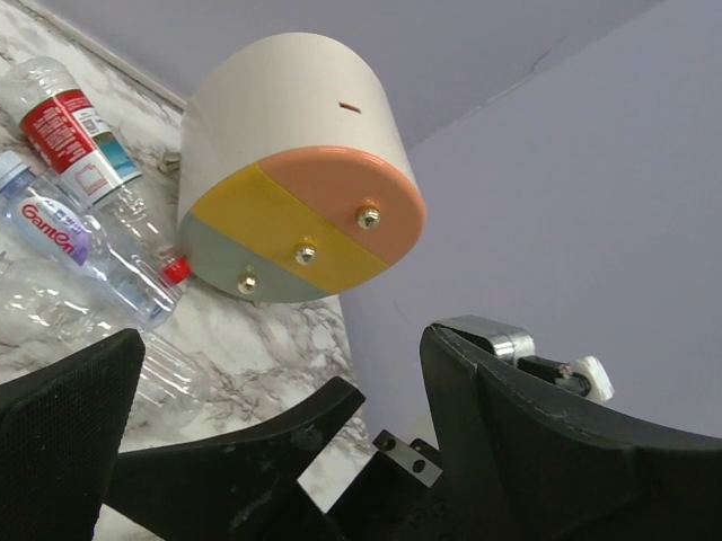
How much farther forward along the gripper's axis is the label located at (71,135) than the fingertips (cm)? A rough figure will do. Say it as you would aloud. -> twenty-eight centimetres
gripper to the label located at (71,135): go left or go right? -> left
